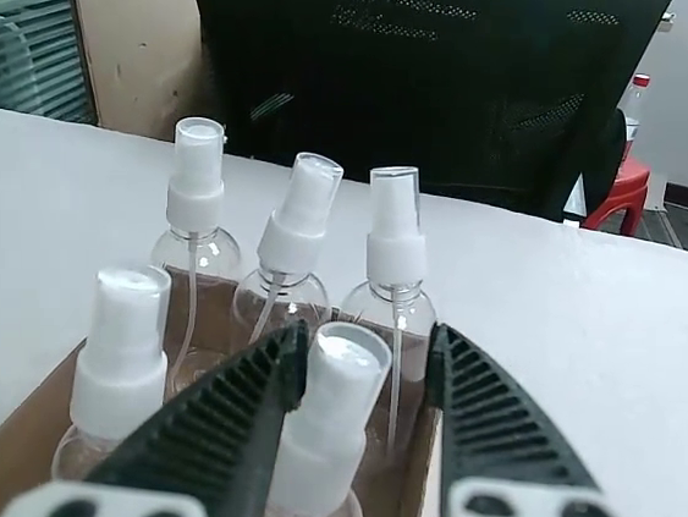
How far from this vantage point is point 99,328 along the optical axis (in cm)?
14.9

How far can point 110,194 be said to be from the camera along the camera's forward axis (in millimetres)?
457

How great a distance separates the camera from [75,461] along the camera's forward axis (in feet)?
0.54

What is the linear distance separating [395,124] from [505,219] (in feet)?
0.60

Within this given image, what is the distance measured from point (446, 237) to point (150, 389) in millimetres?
334

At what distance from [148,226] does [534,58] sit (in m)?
0.38

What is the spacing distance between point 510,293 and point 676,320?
0.380 ft

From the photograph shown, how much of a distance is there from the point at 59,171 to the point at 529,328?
16.07 inches

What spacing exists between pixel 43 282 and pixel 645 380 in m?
0.39

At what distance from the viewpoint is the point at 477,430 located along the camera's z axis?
0.09 meters

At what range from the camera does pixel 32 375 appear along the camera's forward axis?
301mm

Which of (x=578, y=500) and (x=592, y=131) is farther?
(x=592, y=131)

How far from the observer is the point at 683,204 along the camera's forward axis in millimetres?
2157

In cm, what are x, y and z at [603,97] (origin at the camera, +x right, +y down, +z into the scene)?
(25.3, -15.8, 54.7)

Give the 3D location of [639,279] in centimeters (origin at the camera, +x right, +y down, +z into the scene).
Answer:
(22.8, 1.6, 43.8)

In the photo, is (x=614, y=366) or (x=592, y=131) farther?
(x=592, y=131)

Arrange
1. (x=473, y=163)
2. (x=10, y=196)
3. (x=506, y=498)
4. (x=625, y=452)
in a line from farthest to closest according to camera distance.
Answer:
(x=473, y=163) > (x=10, y=196) > (x=625, y=452) > (x=506, y=498)

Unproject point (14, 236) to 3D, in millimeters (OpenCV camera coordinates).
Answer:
(-242, -16, 400)

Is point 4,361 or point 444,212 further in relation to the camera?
point 444,212

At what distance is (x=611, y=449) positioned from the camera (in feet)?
1.00

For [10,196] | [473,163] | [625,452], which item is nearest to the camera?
[625,452]

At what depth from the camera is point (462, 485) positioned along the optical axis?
80 mm

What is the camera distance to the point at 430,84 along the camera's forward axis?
1.850 ft
